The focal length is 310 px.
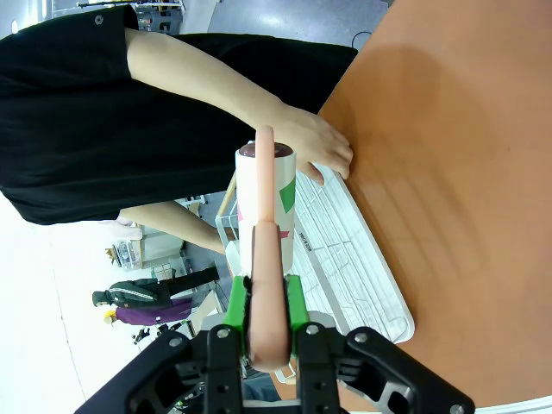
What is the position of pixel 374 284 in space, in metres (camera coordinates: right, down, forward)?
(0.165, 0.121, 0.505)

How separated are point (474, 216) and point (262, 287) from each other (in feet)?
1.097

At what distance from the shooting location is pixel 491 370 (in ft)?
1.085

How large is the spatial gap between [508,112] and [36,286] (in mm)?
5999

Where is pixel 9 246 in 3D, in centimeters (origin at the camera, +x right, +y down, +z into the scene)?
(-487.2, 60.7, 417.8)

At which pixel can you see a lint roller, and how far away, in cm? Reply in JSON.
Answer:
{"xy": [267, 199], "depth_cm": 17.7}

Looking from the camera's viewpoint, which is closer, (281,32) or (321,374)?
(321,374)

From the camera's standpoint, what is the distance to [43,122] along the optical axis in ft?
1.243

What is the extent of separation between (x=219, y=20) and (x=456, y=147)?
3.332 m

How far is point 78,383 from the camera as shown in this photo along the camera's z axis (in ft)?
12.056

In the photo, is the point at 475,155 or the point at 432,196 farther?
the point at 432,196

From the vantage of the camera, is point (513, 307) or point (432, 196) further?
point (432, 196)

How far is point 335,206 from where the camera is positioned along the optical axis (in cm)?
55.9

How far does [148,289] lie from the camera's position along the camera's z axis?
3958mm

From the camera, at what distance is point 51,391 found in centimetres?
335.1

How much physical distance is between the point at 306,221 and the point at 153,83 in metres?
0.393

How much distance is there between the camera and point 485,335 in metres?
0.342

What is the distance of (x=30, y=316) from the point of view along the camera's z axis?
150.34 inches
